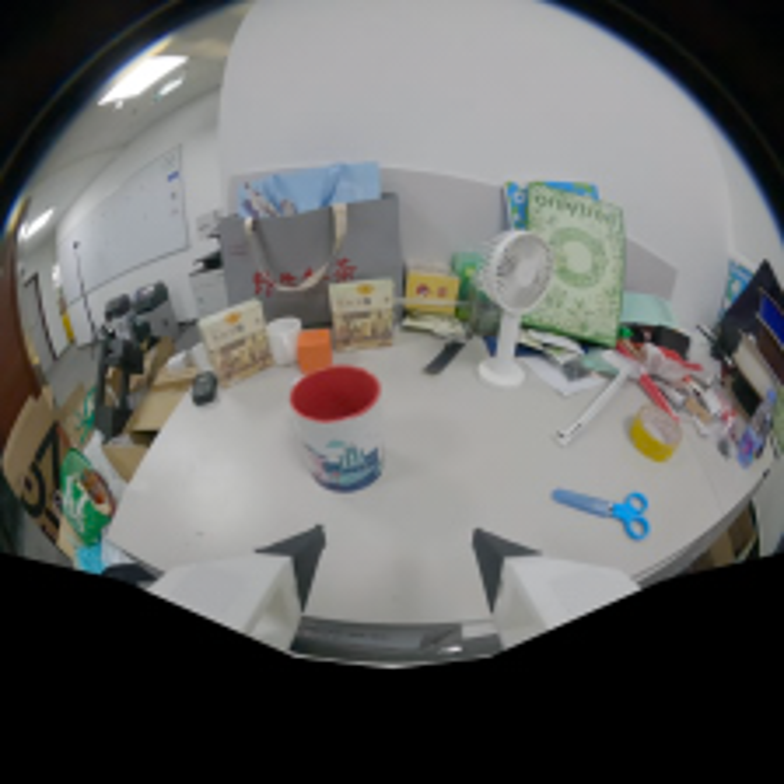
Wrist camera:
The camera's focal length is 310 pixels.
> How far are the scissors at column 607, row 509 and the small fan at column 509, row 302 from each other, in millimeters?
267mm
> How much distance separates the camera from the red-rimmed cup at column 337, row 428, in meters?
0.238m
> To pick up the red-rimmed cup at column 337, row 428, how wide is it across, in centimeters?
6.8cm
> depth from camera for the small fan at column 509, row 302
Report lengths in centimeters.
34.9cm
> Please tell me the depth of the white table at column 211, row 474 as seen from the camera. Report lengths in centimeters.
30.1cm
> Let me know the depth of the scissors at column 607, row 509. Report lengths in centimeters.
23.7cm
